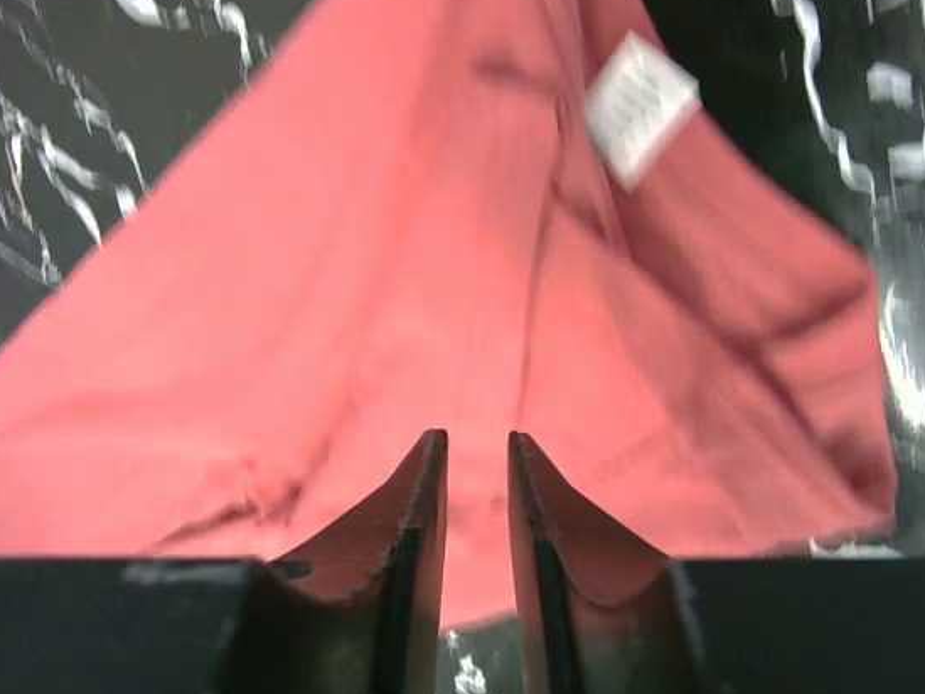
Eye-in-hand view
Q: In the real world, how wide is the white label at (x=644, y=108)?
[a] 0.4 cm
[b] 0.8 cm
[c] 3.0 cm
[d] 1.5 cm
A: c
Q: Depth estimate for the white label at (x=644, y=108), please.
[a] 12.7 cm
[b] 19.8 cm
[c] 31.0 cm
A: b
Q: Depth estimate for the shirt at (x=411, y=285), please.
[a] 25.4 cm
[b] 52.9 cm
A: a
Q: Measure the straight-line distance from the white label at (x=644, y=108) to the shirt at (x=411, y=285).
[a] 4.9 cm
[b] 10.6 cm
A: b
